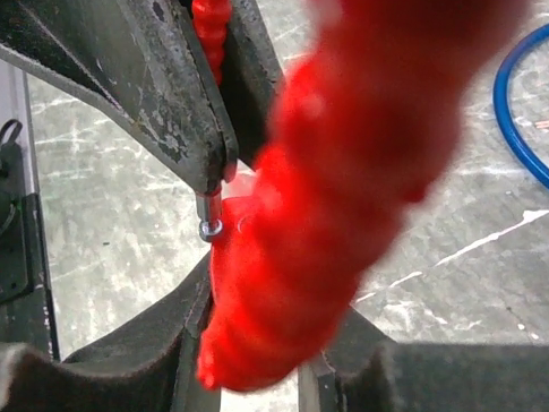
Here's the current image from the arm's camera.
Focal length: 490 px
Operator: quick check: the spot at x=494, y=178 or the spot at x=105, y=27 closer to cam?
Robot: the spot at x=105, y=27
Operator: Is the spot at x=27, y=88 or the spot at x=437, y=275 the nearer one?
Robot: the spot at x=437, y=275
Operator: distance camera the spot at x=420, y=334
A rough figure will do.
Robot: ~37 centimetres
Operator: How far is the spot at x=420, y=334 away from the spot at x=27, y=88? A rough figure will do.
Robot: ~56 centimetres
